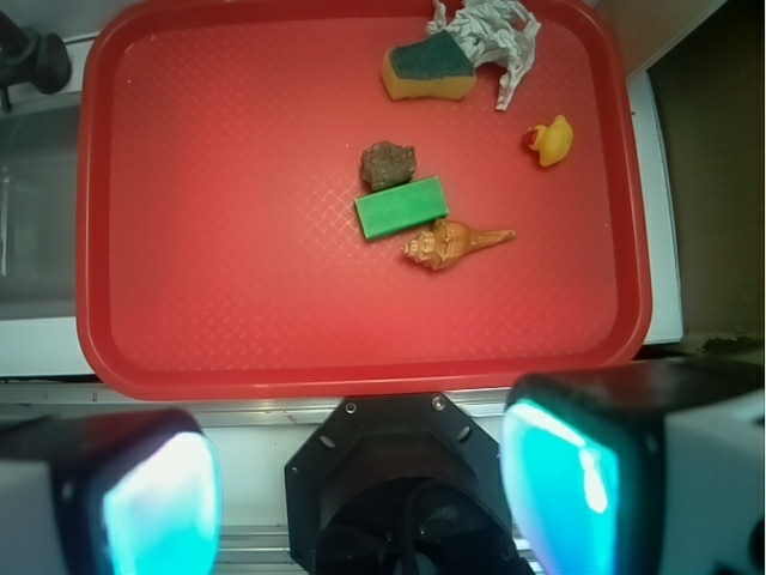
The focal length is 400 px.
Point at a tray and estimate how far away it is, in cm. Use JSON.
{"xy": [217, 241], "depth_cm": 28.8}
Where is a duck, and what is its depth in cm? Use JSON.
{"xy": [551, 140], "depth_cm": 27.1}
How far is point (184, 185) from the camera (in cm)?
29.0
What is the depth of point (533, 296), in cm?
28.8
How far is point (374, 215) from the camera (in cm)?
27.5
